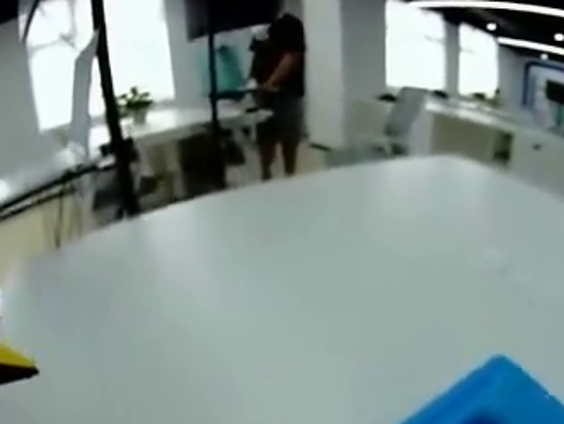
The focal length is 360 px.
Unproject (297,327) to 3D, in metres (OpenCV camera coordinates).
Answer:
(0.015, 0.108, 0.326)

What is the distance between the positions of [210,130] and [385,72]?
2792 mm

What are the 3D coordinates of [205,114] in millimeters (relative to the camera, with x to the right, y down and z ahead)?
(-501, -674, 2355)

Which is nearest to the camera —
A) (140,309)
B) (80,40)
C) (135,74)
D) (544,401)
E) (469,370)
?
(544,401)

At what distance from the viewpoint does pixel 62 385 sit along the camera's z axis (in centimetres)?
26.0

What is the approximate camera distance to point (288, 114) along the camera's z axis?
2288 mm

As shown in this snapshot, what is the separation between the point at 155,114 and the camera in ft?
9.927

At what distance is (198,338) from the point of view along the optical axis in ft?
1.042

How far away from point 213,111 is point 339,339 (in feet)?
5.241

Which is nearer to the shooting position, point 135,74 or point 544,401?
point 544,401

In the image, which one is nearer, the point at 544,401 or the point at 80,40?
the point at 544,401

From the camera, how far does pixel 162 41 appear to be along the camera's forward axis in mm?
3765

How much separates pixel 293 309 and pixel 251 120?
1888mm

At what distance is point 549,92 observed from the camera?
363.9cm

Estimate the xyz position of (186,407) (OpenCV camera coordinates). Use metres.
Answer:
(-0.075, 0.147, 0.241)

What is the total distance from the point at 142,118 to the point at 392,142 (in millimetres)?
1883

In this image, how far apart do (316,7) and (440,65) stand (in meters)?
2.314

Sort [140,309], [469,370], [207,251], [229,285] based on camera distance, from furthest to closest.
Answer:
[207,251] > [229,285] > [140,309] > [469,370]

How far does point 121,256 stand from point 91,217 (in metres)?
1.586

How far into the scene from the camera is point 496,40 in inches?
192.44

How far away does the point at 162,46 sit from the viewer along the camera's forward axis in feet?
12.428

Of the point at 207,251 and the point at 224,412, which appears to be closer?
the point at 224,412

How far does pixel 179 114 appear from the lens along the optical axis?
2.610m
